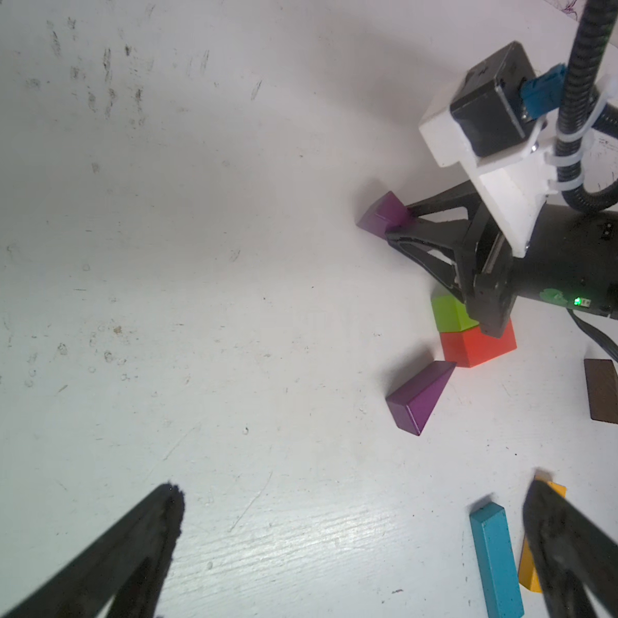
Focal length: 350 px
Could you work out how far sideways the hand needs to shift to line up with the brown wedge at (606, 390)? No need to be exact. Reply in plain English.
Centering the tool tip on the brown wedge at (606, 390) calls for a sideways translation of 0.28 m to the right.
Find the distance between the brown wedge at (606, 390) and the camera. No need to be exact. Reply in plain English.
Along the camera's viewing axis, the brown wedge at (606, 390) is 0.38 m out.
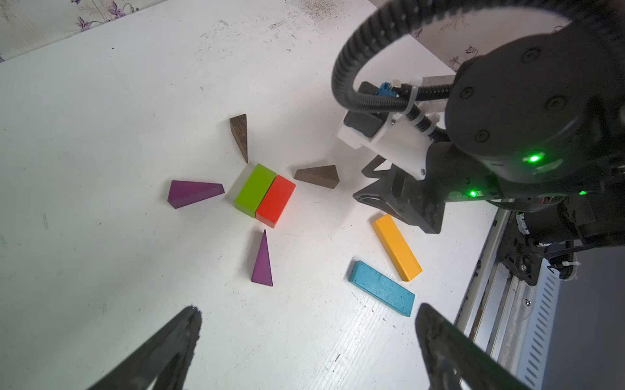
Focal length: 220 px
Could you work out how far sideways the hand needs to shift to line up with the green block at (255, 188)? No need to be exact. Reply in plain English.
Centering the tool tip on the green block at (255, 188) calls for a sideways translation of 0.07 m to the left.
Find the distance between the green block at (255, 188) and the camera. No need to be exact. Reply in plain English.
Along the camera's viewing axis, the green block at (255, 188) is 0.29 m out.
